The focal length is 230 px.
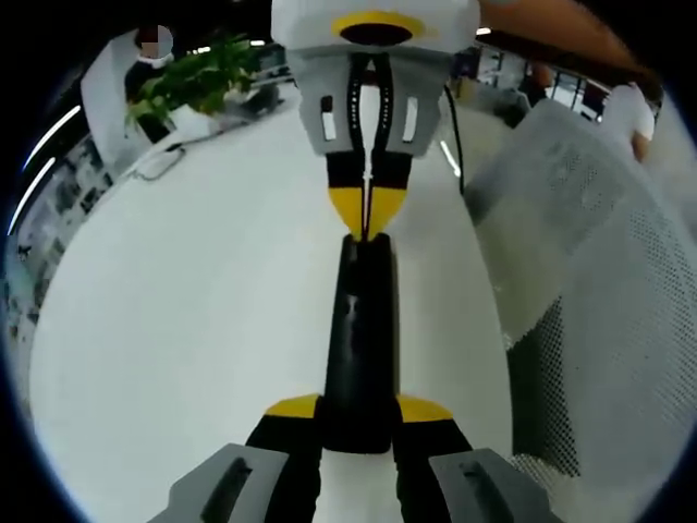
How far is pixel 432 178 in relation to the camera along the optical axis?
0.820ft

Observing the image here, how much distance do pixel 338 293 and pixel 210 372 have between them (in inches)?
4.37

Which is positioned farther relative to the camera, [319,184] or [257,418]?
[319,184]

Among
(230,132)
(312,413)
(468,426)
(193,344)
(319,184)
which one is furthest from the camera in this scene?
(230,132)

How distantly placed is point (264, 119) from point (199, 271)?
1.636ft

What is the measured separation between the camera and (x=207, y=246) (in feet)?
0.649

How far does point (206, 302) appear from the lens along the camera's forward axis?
0.162m

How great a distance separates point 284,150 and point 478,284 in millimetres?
329

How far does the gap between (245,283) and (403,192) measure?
0.138 meters

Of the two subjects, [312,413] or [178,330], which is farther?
[178,330]

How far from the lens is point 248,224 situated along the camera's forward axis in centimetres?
21.1

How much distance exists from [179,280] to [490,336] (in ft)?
0.903

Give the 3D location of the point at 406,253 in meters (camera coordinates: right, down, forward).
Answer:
(0.038, -0.023, 0.185)

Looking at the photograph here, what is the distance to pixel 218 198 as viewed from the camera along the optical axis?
245 mm

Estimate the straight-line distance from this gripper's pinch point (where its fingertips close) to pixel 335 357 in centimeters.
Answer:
1.4

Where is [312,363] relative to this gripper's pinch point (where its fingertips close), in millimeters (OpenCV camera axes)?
(-28, 1, 14)

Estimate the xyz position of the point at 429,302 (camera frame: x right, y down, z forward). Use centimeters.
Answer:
(4.9, 1.5, 16.0)

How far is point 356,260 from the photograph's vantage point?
0.164 metres

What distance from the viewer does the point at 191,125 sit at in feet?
1.300

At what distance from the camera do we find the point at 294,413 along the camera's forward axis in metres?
0.084

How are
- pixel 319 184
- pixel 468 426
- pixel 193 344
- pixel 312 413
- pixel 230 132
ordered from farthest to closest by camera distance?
pixel 230 132 → pixel 319 184 → pixel 193 344 → pixel 468 426 → pixel 312 413

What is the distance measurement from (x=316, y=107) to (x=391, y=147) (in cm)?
4.8

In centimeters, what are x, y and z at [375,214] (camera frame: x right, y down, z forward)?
(0.9, -4.3, 14.3)

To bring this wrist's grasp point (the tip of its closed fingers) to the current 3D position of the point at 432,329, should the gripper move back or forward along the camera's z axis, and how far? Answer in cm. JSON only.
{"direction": "forward", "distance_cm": 2.4}

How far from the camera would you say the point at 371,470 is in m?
0.100

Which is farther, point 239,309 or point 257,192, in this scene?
point 257,192

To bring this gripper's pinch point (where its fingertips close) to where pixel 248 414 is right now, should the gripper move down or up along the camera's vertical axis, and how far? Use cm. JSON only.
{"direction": "down", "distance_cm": 3.4}
